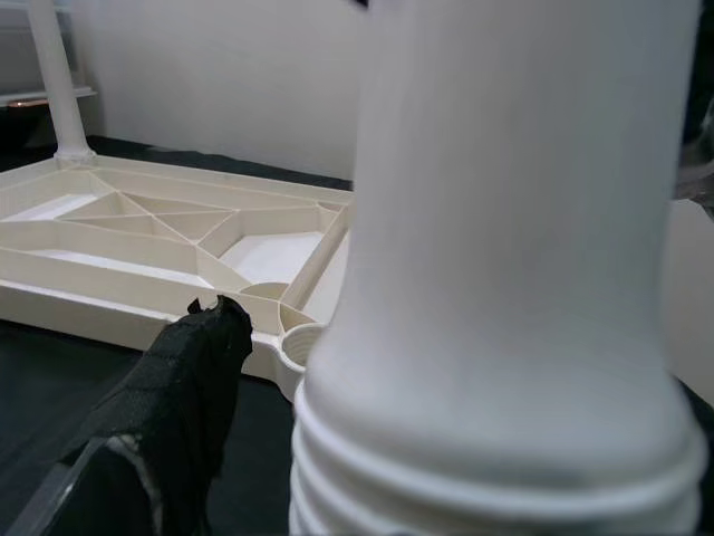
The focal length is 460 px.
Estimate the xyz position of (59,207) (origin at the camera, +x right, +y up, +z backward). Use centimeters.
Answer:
(-37.5, 7.5, -56.0)

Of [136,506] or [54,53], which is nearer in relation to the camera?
[136,506]

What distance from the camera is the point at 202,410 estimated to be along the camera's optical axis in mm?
75

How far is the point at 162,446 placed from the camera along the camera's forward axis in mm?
62

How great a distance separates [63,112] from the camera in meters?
0.685

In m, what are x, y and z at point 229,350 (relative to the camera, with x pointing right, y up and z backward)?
(-0.026, -0.017, -0.090)

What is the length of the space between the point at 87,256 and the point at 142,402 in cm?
47.9

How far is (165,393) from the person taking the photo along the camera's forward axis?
2.55 inches

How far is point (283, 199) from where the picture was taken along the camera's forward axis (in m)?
0.606

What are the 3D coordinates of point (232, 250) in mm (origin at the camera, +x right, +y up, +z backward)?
(-144, 18, -508)

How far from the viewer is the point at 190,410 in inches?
2.75

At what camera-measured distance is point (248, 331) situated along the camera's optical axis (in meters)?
0.102

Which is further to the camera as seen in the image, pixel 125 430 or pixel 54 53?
pixel 54 53

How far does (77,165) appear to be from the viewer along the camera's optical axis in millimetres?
669

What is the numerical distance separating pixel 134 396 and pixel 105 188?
656 mm

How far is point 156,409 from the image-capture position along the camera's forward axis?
0.205 feet

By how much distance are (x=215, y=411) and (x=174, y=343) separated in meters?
0.015

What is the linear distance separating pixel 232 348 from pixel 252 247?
440mm

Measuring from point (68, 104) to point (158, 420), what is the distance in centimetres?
79.7
